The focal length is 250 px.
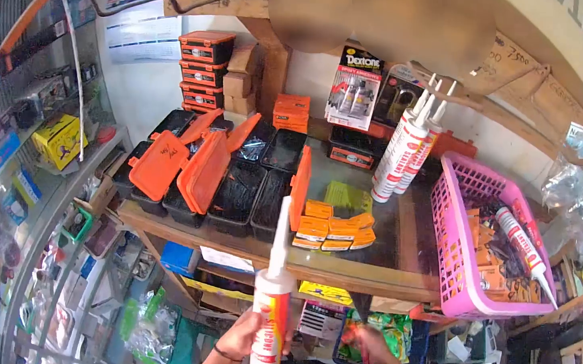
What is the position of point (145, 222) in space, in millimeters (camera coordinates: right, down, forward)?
(-334, 84, 485)

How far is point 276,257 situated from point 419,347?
2.609 ft

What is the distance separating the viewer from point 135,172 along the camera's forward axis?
386mm

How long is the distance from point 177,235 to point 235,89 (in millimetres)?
359

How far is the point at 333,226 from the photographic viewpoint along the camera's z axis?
1.375ft

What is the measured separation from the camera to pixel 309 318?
77.6 centimetres

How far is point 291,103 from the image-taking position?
59.7 cm

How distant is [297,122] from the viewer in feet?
1.955

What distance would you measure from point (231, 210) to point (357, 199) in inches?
21.42

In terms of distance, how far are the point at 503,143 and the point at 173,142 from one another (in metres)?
0.884

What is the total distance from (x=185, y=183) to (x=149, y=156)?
14.1 centimetres

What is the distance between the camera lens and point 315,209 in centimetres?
44.2

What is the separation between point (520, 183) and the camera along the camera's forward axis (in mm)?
545

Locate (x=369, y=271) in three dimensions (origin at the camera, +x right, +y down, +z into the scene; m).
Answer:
(0.160, 0.183, 0.468)

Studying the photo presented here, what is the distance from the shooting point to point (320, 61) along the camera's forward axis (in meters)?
0.542

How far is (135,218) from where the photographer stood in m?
0.485

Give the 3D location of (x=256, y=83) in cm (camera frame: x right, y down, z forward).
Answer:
(-8.7, -24.0, 56.6)
